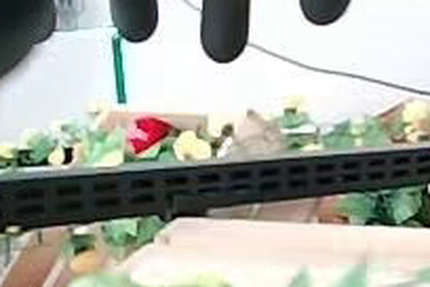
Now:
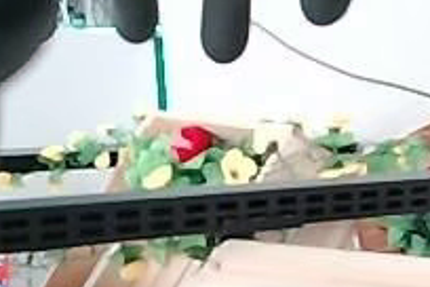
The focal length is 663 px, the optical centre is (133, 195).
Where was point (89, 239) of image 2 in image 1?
[28, 220]
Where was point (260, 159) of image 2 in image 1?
[215, 143]
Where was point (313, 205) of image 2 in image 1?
[267, 179]
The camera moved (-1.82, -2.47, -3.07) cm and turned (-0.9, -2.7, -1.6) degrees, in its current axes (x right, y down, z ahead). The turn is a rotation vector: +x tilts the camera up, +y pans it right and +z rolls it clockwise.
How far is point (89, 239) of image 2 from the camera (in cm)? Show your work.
Match in image 1: (28, 220)
Lens distortion: small
Corrected for the turn = (28, 220) rotated by (0.9, 2.7, 1.6) degrees = (59, 207)
Disparity in y = 207 − 239 = -32 px
Pixels from centre = 207 − 195 = 12 px
Depth = (focal length × move down − pixels from centre × move ahead) ÷ disparity = (663 × (-2.47) − 12 × (-3.07)) ÷ (-32) = (-1637.61 − (-36.84)) ÷ (-32) = -1600.77 ÷ (-32) = 50.0 cm
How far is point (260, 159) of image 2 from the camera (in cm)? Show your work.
Match in image 1: (215, 143)
Lens distortion: small
Corrected for the turn = (215, 143) rotated by (0.9, 2.7, 1.6) degrees = (249, 135)
Disparity in y = 135 − 159 = -24 px
Pixels from centre = 135 − 195 = -60 px
Depth = (focal length × move down − pixels from centre × move ahead) ÷ disparity = (663 × (-2.47) − (-60) × (-3.07)) ÷ (-24) = (-1637.61 − 184.2) ÷ (-24) = -1821.81 ÷ (-24) = 75.9 cm
